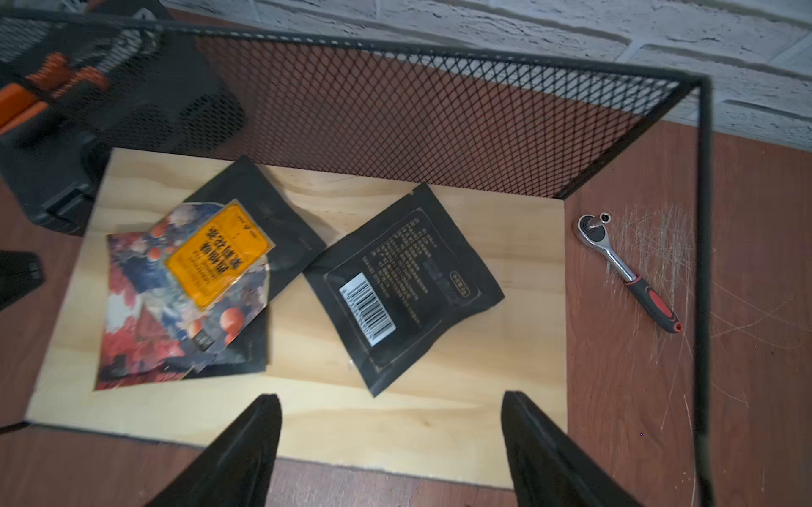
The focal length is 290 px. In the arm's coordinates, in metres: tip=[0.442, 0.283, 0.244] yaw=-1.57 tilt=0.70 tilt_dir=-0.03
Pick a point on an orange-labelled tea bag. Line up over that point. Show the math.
Orange-labelled tea bag: at (215, 259)
Going straight down, the gripper lands at: (392, 379)
Error right in the picture ≈ -0.098 m
Error up in the picture ≈ 0.058 m
Picture right, in the arm's axes = (cos(yaw), sin(yaw)) = (cos(-1.57), sin(-1.57)) = (0.001, -1.000)
Picture up, in the arm's axes = (-sin(yaw), cos(yaw)) = (1.000, 0.001)
Move = error right · picture right + error up · picture up = -0.098 · (0.001, -1.000) + 0.058 · (1.000, 0.001) = (0.058, 0.098) m
New position = tip + move = (0.442, 0.283) + (0.058, 0.098) = (0.500, 0.381) m
Length of the move = √(0.058² + 0.098²) = 0.114 m
Lined up already (within 0.02 m)? 0.114 ≥ 0.02, so no
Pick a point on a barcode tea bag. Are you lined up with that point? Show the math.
Barcode tea bag: at (404, 285)
Going straight down, the gripper lands at: (392, 379)
Error right in the picture ≈ 0.006 m
Error up in the picture ≈ 0.046 m
Picture right, in the arm's axes = (cos(yaw), sin(yaw)) = (cos(-1.57), sin(-1.57)) = (0.001, -1.000)
Picture up, in the arm's axes = (-sin(yaw), cos(yaw)) = (1.000, 0.001)
Move = error right · picture right + error up · picture up = 0.006 · (0.001, -1.000) + 0.046 · (1.000, 0.001) = (0.046, -0.006) m
New position = tip + move = (0.442, 0.283) + (0.046, -0.006) = (0.488, 0.277) m
Length of the move = √(0.046² + (-0.006)²) = 0.046 m
Lined up (within 0.02 m)? 0.046 ≥ 0.02, so no
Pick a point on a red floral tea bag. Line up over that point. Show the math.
Red floral tea bag: at (131, 350)
Going straight down, the gripper lands at: (392, 379)
Error right in the picture ≈ -0.141 m
Error up in the picture ≈ 0.012 m
Picture right, in the arm's axes = (cos(yaw), sin(yaw)) = (cos(-1.57), sin(-1.57)) = (0.001, -1.000)
Picture up, in the arm's axes = (-sin(yaw), cos(yaw)) = (1.000, 0.001)
Move = error right · picture right + error up · picture up = -0.141 · (0.001, -1.000) + 0.012 · (1.000, 0.001) = (0.012, 0.141) m
New position = tip + move = (0.442, 0.283) + (0.012, 0.141) = (0.454, 0.424) m
Length of the move = √(0.012² + 0.141²) = 0.142 m
Lined up already (within 0.02 m)? 0.142 ≥ 0.02, so no
